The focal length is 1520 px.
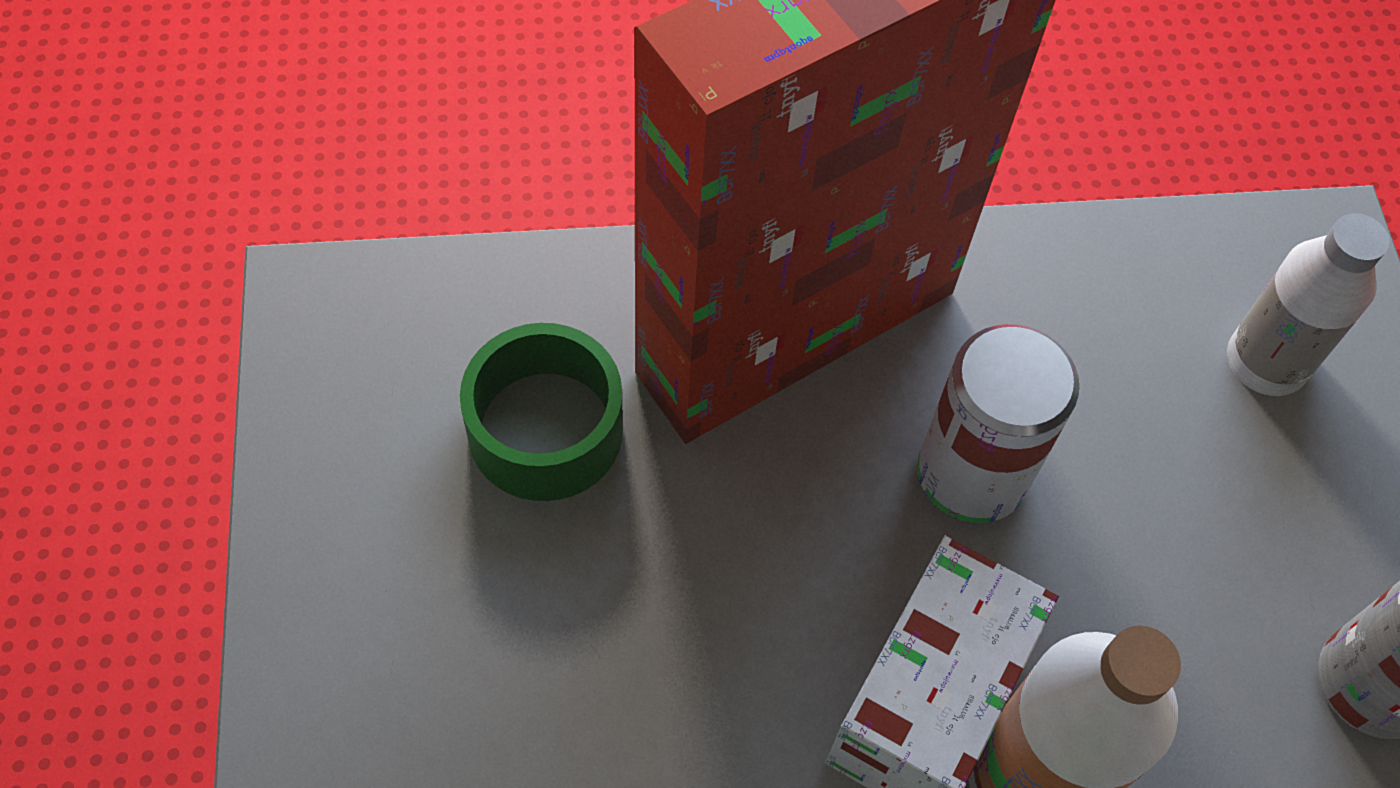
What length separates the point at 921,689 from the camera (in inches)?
29.81

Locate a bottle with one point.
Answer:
(1087, 715)

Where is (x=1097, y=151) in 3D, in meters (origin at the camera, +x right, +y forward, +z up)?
(0.471, 1.806, 0.287)

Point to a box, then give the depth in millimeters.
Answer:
[807,180], 720 millimeters

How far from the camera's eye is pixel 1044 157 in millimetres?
1799

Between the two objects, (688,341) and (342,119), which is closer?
(688,341)

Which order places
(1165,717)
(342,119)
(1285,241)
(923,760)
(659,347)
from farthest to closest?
(342,119) > (1285,241) > (659,347) > (923,760) > (1165,717)

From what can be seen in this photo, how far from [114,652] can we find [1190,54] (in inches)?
55.49

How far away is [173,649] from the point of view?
148.4cm

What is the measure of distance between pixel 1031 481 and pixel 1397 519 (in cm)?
23.0

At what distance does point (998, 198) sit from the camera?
1769mm

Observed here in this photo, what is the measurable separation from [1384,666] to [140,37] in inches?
62.08

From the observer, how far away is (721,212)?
69.7 centimetres

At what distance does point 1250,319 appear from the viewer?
904mm

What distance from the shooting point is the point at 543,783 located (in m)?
0.803

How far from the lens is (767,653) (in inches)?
33.09

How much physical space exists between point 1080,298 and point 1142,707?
369 mm

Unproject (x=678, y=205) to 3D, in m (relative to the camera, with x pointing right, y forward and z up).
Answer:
(-0.010, 0.706, 0.087)

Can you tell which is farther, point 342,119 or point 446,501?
point 342,119
